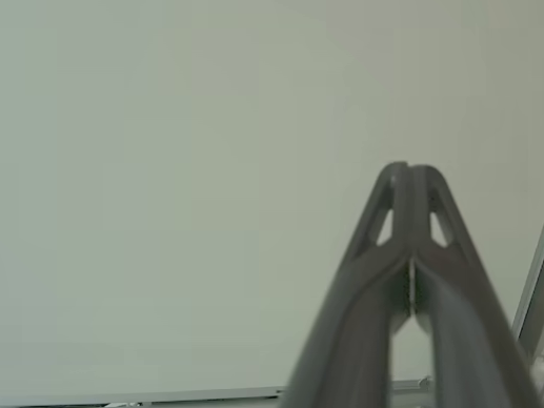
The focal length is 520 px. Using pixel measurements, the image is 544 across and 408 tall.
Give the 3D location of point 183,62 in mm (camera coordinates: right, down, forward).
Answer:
(-108, -176, 663)

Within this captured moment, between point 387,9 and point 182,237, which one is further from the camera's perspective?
point 182,237

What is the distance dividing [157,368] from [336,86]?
0.589m

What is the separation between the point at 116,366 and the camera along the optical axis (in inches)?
38.25

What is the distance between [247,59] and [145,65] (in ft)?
0.404

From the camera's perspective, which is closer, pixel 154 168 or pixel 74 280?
pixel 154 168

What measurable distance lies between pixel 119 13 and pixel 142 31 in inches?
1.23

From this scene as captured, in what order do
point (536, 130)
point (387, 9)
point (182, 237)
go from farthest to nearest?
point (182, 237), point (536, 130), point (387, 9)

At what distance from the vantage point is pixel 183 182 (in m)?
0.761

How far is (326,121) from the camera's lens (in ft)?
2.294

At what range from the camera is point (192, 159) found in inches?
29.17

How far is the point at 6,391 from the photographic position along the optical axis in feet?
3.313

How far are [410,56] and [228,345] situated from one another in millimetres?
577

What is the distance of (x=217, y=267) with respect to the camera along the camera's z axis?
84.6cm

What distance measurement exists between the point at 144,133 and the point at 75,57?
0.122 meters

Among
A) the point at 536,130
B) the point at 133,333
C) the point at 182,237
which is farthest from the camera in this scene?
the point at 133,333

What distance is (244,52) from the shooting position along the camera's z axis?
0.652m

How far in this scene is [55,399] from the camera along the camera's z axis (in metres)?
1.019

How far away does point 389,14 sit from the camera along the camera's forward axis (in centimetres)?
61.0

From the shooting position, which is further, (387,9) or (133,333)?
(133,333)

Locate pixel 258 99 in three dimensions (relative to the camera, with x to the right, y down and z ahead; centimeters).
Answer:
(-1.8, -13.7, 68.6)

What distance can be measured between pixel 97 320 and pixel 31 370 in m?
0.162

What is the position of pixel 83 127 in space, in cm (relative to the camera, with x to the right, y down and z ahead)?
(-23.6, -10.0, 71.8)
